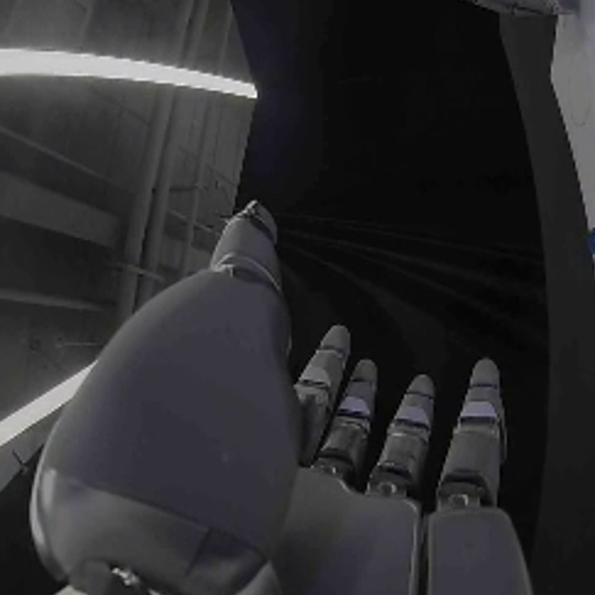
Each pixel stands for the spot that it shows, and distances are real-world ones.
As the crow flies, the spot at pixel (250, 3) to the spot at pixel (525, 91) is 1.43 m.
With the spot at pixel (312, 241) set to zero depth, the spot at pixel (6, 270) sits at 0.22 m.
From the viewpoint of this photo, the spot at pixel (47, 402) is 1.18 m away.
The spot at pixel (13, 153) is at a depth of 1.47 m.
In camera coordinates, the spot at pixel (250, 3) has a depth of 1.36 m.
